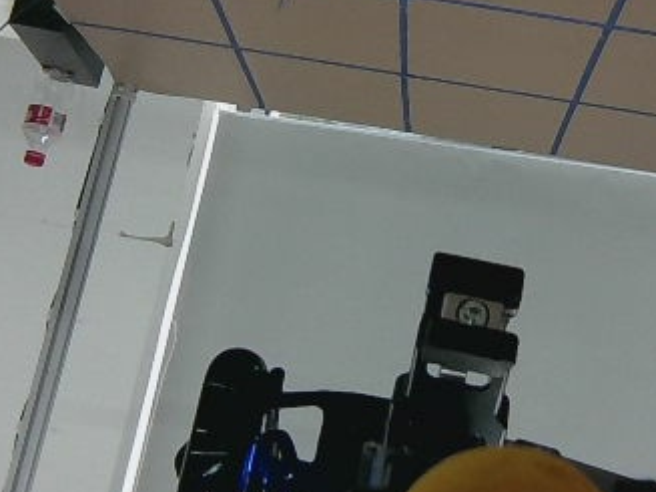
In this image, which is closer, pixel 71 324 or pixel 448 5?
pixel 448 5

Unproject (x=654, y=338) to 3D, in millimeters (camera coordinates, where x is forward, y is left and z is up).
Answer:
(2465, -885, -252)

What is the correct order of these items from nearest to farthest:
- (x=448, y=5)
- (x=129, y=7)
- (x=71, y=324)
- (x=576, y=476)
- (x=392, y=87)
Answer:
1. (x=576, y=476)
2. (x=448, y=5)
3. (x=129, y=7)
4. (x=392, y=87)
5. (x=71, y=324)

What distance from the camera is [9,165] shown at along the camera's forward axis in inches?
109.28

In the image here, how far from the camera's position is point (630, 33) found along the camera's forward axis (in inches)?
40.70

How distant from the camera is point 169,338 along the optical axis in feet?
8.730

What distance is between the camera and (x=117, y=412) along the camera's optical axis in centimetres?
264.8

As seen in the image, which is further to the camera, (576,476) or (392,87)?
(392,87)

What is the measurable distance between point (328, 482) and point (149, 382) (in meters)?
2.358

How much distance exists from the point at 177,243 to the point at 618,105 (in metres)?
1.678

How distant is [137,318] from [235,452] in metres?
2.371

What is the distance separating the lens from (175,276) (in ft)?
8.805

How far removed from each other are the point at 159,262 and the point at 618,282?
1287 millimetres

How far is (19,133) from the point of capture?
2.788 metres

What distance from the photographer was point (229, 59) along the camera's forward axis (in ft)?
4.378

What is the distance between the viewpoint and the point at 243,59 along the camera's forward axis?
52.32 inches

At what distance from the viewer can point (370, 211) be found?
2.638 m

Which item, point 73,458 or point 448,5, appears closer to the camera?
point 448,5

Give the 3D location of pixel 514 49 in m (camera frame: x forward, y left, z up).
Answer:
(1.135, -0.232, 0.245)

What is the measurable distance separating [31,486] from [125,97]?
0.617 meters

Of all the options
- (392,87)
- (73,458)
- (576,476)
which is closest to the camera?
(576,476)

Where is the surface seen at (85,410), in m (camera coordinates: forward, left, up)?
(2.656, 0.658, -0.448)

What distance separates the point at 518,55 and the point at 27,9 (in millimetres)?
736
